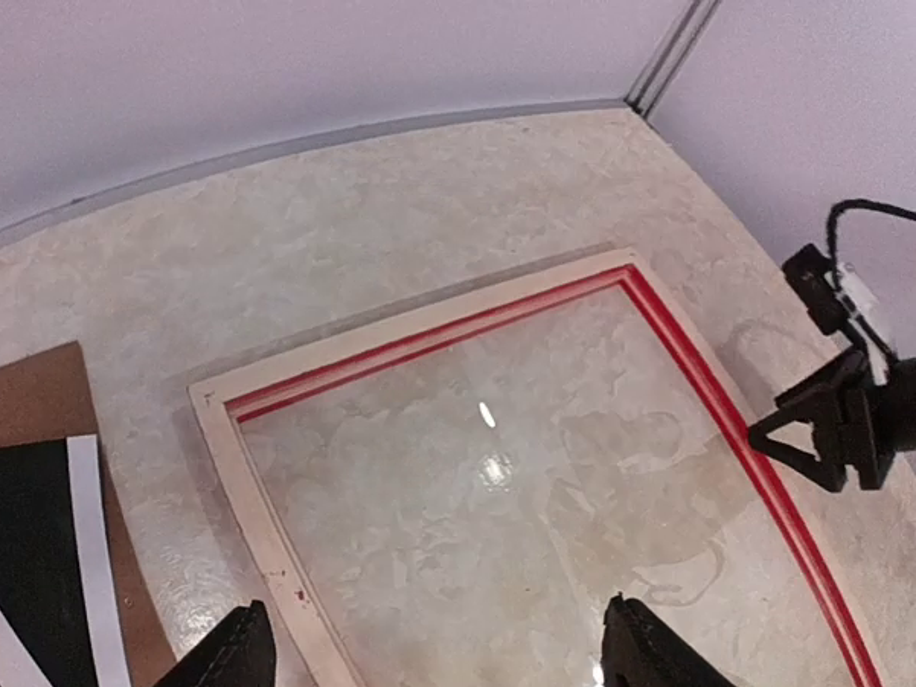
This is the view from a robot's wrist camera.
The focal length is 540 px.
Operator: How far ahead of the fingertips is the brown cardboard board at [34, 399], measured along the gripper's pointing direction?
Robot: 14.3 centimetres
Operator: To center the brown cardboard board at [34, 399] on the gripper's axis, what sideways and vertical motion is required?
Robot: Left 21.4 centimetres, down 3.3 centimetres
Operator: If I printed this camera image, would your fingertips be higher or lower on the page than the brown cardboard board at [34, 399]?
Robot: Lower
